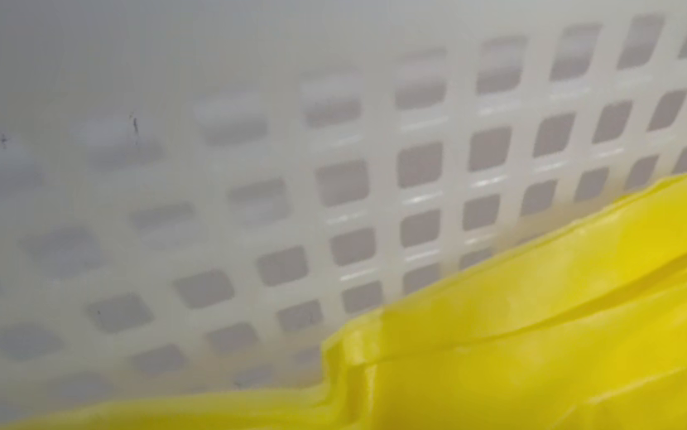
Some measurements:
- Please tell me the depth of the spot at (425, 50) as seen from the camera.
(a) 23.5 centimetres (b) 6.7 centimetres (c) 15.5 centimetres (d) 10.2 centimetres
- b
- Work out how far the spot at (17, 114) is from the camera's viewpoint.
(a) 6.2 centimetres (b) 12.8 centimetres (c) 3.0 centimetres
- a
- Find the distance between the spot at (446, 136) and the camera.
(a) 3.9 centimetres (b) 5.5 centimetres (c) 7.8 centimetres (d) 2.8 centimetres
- c
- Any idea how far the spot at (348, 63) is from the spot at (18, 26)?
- 3.0 centimetres
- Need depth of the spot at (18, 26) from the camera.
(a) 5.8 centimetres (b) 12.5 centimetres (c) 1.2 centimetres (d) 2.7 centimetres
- a
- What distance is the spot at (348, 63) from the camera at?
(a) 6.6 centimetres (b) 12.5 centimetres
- a
